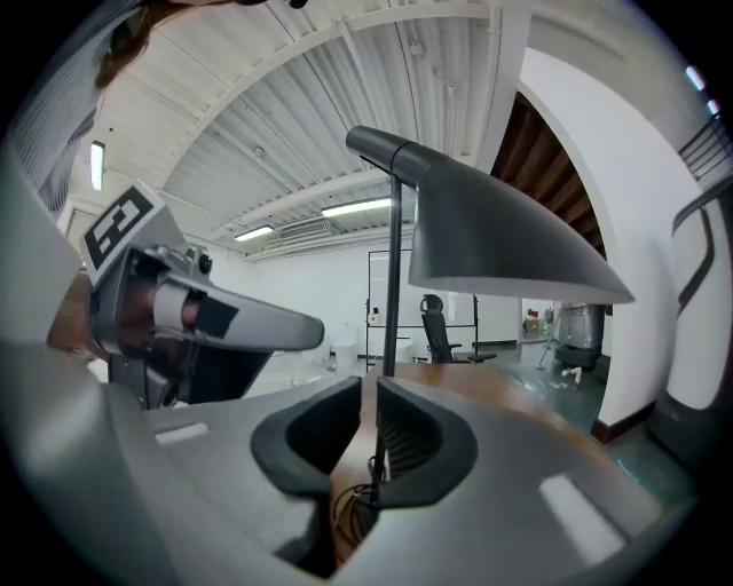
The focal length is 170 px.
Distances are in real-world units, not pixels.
- Euclidean point x=241, y=191–point x=372, y=356: 12.9 feet
- farther item, point x=272, y=145 vs point x=400, y=158: Point x=272, y=145
- estimated depth of point x=362, y=219: 11.5 feet
- point x=225, y=183 depth (from camera): 6.5 feet
- which nearer point x=346, y=276 vs point x=241, y=191: Point x=241, y=191
- range to point x=372, y=356: 11.3 feet
